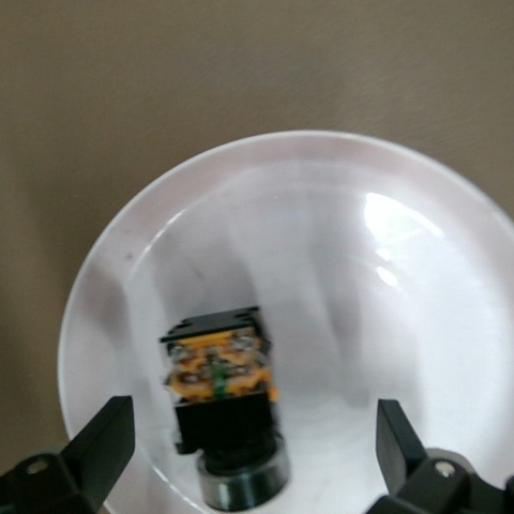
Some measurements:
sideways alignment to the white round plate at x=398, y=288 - 5.4 cm to the right.
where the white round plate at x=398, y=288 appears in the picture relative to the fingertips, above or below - Above.
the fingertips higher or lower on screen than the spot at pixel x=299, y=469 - Higher.
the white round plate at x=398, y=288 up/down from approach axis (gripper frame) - 4.8 cm up.
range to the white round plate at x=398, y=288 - 16.0 cm.
